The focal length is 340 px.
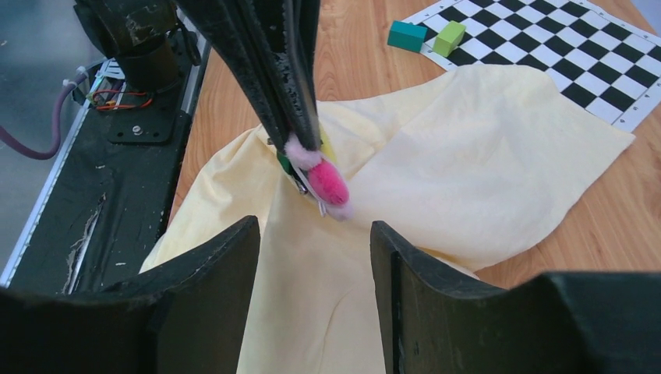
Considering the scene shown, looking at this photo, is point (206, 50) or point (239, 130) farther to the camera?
point (206, 50)

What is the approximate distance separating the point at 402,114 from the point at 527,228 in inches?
7.26

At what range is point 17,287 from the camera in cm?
29.4

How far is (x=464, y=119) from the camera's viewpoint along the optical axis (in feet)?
1.253

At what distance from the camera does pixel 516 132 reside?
0.400 metres

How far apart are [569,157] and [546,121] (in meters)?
0.056

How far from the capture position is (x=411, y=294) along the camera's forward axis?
76 millimetres

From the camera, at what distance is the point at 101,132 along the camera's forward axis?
0.385 meters

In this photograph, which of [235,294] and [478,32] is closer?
[235,294]

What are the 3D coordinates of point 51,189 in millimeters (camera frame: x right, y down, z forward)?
(-288, 5, 346)

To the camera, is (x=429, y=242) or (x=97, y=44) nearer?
(x=429, y=242)

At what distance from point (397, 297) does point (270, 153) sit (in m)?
0.270

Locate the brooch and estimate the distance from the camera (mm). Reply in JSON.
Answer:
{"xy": [327, 185], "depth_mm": 123}

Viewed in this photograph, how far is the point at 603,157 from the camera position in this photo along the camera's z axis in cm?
40.1

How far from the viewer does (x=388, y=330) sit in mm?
99

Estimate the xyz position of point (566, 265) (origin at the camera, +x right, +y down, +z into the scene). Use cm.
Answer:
(24.0, 8.1, 33.2)

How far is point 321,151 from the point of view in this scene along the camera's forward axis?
0.124m

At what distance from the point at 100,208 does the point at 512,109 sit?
495 millimetres
